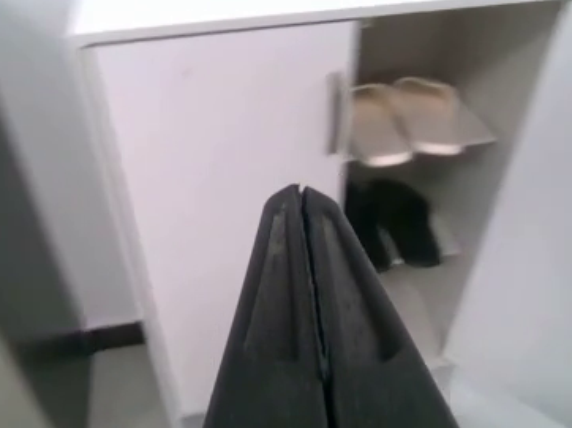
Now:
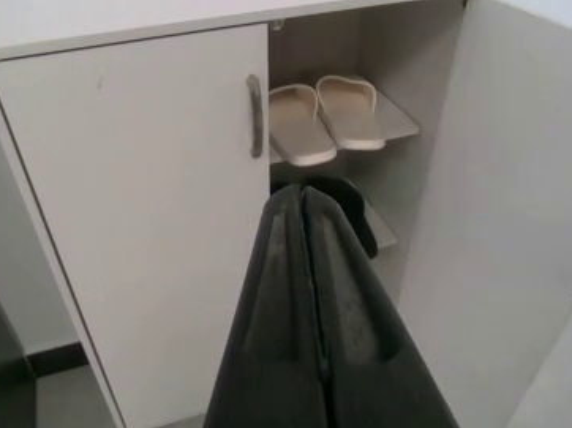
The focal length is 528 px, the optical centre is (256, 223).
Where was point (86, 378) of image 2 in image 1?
[141, 356]
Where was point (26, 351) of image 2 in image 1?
[88, 325]
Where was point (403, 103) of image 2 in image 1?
[483, 109]
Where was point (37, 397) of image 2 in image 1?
[92, 370]
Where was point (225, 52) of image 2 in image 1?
[311, 48]
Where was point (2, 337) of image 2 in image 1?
[66, 310]
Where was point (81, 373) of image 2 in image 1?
[137, 351]
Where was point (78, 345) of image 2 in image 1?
[138, 323]
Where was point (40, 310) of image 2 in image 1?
[103, 287]
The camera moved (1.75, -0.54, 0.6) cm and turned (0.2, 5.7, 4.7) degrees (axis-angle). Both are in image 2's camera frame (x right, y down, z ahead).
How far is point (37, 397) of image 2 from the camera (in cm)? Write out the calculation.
Same point in image 1: (92, 370)
Lens distortion: small
Without the rotation = (92, 370) rotated by (-0.2, -5.7, -4.7) degrees = (46, 393)
Shift in x = 46 − 37 = 9 px, too small to triangulate
Estimated depth ≈ 105.3 cm
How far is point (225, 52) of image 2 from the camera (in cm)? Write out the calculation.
Same point in image 1: (311, 48)
Lens distortion: small
Without the rotation = (311, 48) rotated by (-0.2, -5.7, -4.7) degrees = (244, 49)
Shift in x = 244 − 225 = 19 px
Pixels from centre = 244 − 256 = -12 px
Depth = (focal length × move right − pixels from centre × move ahead) ÷ shift = (528 × 1.75 − (-12) × 0.6) ÷ 19 = (924 − (-7.2)) ÷ 19 = 931.2 ÷ 19 = 49.0 cm
